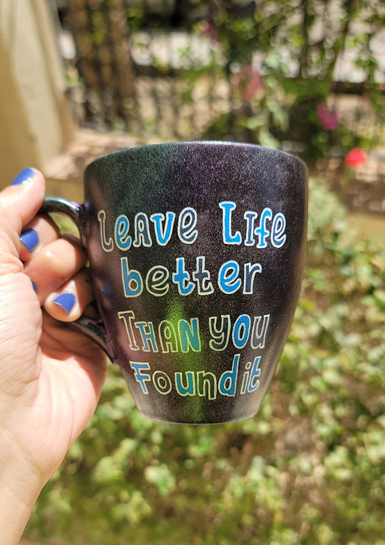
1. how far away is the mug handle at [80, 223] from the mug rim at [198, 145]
Straight line: 6.5cm.
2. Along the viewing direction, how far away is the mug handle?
About 26.7cm.
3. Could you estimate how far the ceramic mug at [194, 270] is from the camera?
I'd estimate 23.6cm.
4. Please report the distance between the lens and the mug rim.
The camera is 23.1cm from the mug rim.
